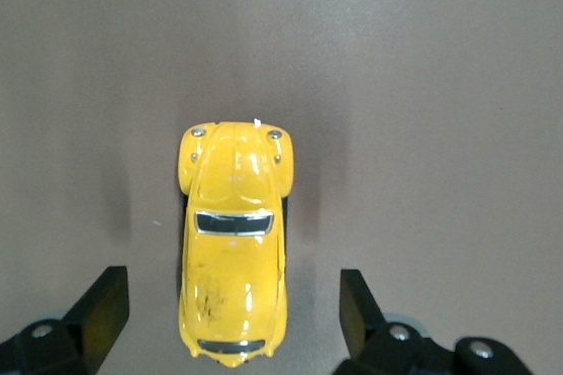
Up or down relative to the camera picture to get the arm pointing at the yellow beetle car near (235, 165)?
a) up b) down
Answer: a)
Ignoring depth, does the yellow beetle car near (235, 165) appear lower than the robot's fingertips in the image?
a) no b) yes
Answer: a)
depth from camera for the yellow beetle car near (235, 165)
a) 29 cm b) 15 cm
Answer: b)
